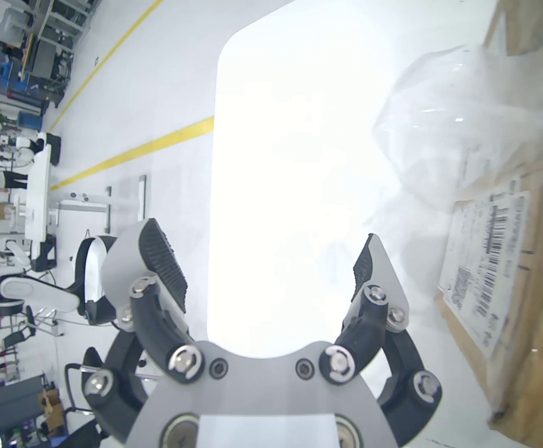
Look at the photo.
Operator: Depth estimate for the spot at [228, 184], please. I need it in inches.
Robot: 13.7
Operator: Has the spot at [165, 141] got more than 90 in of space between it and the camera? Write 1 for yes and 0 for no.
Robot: 0
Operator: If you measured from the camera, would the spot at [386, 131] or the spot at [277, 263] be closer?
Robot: spot at [386, 131]
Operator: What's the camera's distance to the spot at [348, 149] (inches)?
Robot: 9.6
